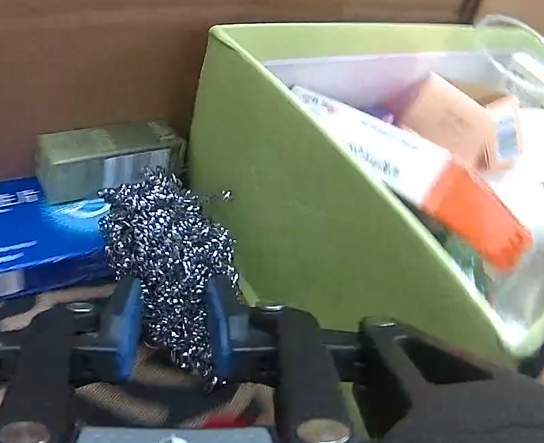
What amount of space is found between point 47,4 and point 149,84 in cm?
6.2

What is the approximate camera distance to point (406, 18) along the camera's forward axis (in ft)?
0.921

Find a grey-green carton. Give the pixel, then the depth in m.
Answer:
(105,155), 0.200 m

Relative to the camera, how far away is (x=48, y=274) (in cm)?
18.0

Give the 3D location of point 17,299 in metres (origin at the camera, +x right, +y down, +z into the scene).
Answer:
(-0.096, 0.032, 0.176)

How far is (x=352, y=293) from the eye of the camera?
0.530ft

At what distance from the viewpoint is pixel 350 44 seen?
0.768 feet

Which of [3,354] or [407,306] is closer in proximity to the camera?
[3,354]

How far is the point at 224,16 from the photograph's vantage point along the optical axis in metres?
0.207

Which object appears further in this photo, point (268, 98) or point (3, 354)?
point (268, 98)

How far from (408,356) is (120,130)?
164 mm

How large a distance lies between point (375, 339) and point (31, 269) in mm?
133

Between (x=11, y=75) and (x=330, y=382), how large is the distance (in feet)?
0.533

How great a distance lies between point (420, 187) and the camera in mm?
152

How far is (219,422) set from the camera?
16.8 centimetres

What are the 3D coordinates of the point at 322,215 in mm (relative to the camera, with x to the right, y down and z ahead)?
(17, -2, 166)

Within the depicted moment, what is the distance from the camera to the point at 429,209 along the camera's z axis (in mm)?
152

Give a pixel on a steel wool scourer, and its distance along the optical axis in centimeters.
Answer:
(170, 248), 14.2 centimeters

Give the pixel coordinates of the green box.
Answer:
(268, 179)

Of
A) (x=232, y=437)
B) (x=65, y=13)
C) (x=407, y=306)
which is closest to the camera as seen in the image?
(x=232, y=437)
